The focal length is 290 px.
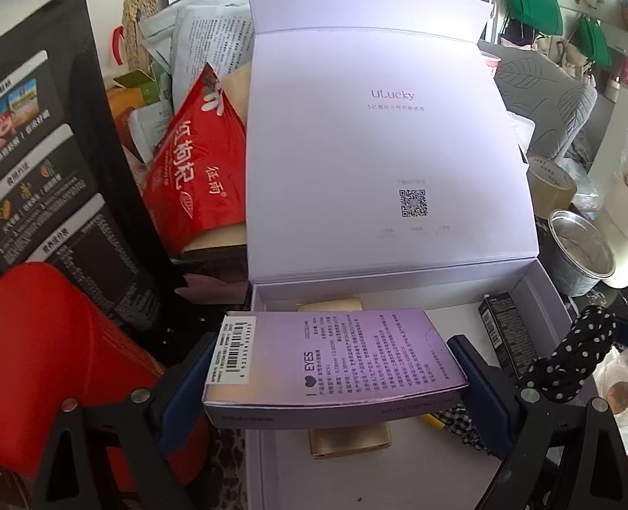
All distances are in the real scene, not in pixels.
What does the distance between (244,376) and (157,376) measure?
0.082 metres

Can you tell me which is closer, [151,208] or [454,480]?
[454,480]

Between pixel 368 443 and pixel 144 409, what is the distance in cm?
11.6

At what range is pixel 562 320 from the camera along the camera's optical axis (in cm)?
14.7

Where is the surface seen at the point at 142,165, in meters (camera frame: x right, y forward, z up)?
(-0.199, 0.272, 0.101)

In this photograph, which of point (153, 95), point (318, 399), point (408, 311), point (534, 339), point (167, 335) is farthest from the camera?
point (153, 95)

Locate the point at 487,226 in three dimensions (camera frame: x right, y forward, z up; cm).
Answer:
(12.6, 18.0, 2.1)

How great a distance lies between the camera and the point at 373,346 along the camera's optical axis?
0.101 m

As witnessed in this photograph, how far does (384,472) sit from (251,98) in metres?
0.281

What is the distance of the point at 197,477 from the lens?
0.143 meters

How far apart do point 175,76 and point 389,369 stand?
397 millimetres

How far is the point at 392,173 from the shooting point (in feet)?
0.600

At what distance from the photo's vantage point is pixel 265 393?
8.1cm

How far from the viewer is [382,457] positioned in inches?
5.82

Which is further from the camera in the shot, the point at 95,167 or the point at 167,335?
the point at 167,335

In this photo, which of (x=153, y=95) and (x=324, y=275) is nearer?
(x=324, y=275)

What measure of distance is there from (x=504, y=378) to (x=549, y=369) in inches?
1.61

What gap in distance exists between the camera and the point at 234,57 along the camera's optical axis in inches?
9.77

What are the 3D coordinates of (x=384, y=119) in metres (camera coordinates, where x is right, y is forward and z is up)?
(0.050, 0.187, 0.100)

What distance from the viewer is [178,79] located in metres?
0.287

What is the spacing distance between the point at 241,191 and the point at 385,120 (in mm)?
115

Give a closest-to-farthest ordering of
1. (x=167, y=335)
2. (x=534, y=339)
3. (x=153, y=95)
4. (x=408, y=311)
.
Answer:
1. (x=408, y=311)
2. (x=534, y=339)
3. (x=167, y=335)
4. (x=153, y=95)

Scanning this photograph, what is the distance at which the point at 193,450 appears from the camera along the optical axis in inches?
5.39
